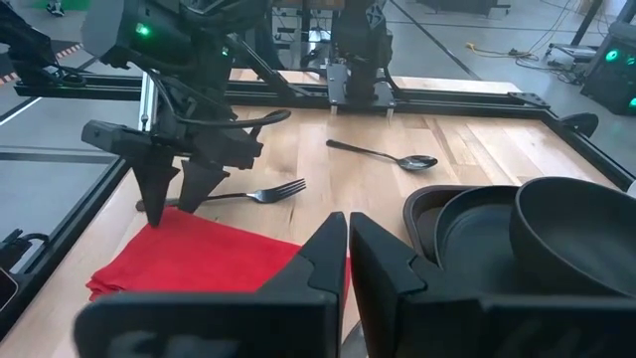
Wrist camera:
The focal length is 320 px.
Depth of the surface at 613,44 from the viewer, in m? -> Approx. 2.600 m
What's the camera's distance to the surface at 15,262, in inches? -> Approx. 11.3 in
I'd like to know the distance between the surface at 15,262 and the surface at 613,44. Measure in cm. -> Approx. 373.2 cm
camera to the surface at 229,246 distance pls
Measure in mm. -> Approx. 332 mm
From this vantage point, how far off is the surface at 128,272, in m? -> Approx. 0.291 m
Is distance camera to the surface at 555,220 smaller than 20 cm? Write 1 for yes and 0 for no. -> 0
